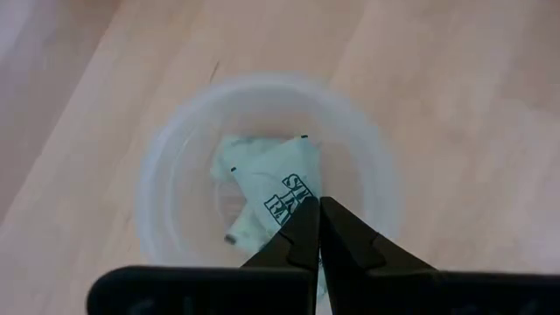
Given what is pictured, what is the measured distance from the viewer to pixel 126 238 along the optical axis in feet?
0.55

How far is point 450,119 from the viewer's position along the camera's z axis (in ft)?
0.59

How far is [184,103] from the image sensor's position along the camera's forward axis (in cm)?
17.6

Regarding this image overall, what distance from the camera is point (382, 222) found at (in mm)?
173

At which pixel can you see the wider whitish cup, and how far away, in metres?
(191, 193), 0.169 metres

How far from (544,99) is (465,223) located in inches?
3.82

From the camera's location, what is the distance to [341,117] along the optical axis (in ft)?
0.58

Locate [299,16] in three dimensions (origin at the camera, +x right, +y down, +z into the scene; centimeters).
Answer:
(1.1, -9.4, 18.3)

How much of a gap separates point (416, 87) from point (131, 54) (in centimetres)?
18.3

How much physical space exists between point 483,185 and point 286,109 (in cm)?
13.2

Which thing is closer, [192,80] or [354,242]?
[354,242]

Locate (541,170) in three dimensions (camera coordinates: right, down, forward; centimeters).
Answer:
(16.4, 0.6, 17.8)

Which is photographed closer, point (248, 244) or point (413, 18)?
point (248, 244)

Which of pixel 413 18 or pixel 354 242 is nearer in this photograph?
pixel 354 242

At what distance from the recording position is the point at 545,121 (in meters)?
0.18

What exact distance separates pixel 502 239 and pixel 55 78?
296mm

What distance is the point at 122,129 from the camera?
17.4cm

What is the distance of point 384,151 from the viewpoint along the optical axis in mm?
176
